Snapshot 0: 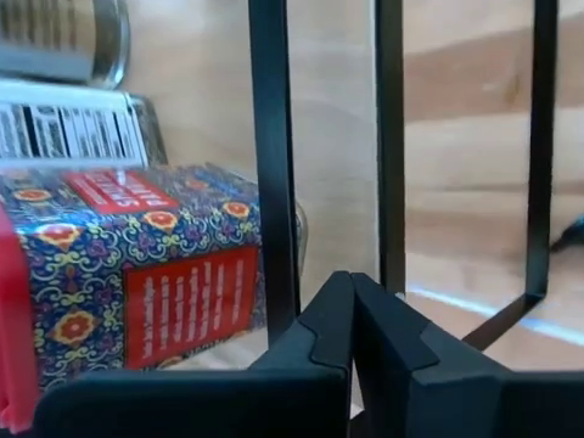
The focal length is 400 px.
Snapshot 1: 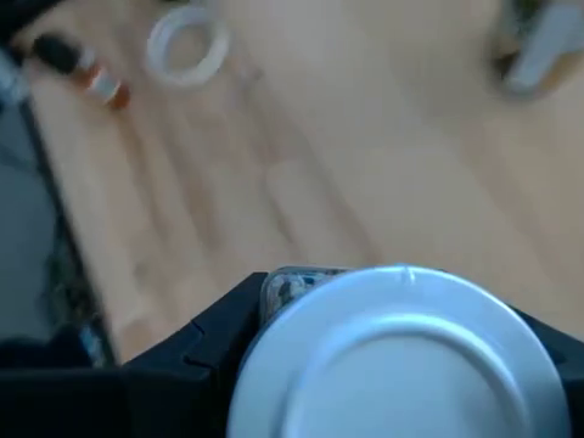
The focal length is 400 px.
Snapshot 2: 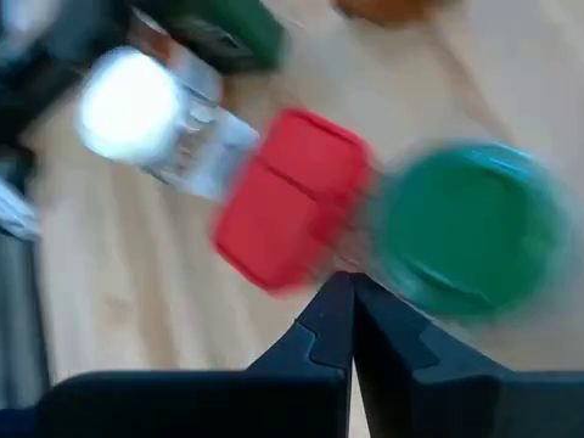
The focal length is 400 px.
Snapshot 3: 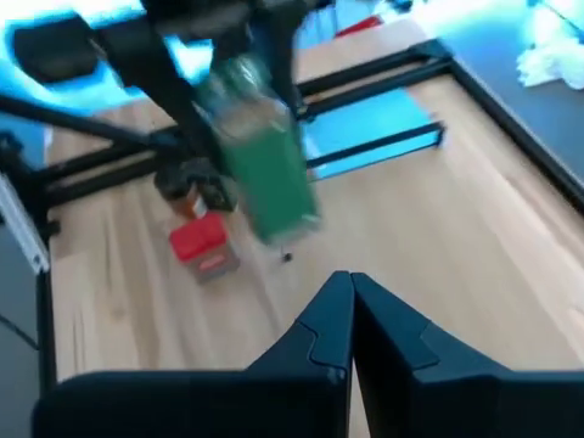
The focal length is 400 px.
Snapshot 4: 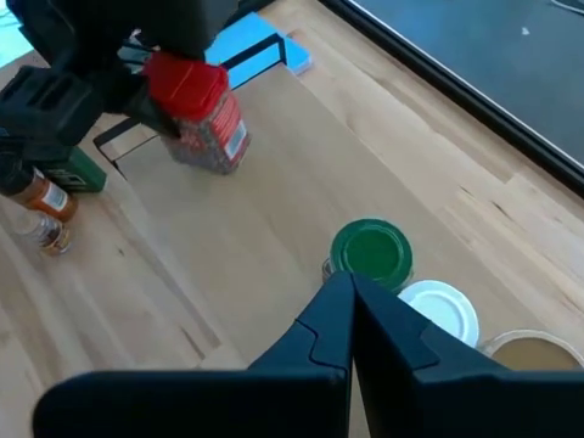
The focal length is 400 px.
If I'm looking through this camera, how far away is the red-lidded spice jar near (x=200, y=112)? around 283mm
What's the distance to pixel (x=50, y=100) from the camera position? around 209mm
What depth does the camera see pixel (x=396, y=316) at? around 75mm
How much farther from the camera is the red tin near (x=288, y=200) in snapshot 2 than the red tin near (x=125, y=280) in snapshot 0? 49mm
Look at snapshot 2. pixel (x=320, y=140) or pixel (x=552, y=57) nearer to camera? pixel (x=320, y=140)
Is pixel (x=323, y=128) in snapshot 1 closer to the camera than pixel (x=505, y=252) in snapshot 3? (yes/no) no
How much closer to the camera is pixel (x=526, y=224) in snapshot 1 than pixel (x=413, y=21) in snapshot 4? 1473mm
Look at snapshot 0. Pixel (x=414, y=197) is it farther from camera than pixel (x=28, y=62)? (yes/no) yes
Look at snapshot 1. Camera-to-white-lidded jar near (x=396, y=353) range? around 56mm
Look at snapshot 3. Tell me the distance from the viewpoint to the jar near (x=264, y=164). around 227mm
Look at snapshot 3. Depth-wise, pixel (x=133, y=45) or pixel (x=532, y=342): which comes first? pixel (x=133, y=45)
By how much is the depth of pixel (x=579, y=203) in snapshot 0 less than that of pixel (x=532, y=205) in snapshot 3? 364mm
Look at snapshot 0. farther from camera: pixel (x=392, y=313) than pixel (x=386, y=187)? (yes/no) no
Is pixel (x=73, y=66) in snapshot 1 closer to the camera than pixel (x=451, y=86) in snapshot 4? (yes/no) yes
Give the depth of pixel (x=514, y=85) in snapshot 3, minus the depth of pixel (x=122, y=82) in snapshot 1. 1282mm
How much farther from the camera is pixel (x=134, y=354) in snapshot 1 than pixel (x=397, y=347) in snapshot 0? 382mm
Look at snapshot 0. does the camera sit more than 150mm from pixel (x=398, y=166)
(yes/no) no
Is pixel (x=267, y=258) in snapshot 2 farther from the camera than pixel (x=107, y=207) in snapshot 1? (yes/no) no
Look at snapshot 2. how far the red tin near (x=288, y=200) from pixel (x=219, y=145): around 55mm
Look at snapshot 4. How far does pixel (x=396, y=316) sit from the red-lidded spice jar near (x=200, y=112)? around 243mm
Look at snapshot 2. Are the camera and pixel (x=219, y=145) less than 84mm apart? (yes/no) no
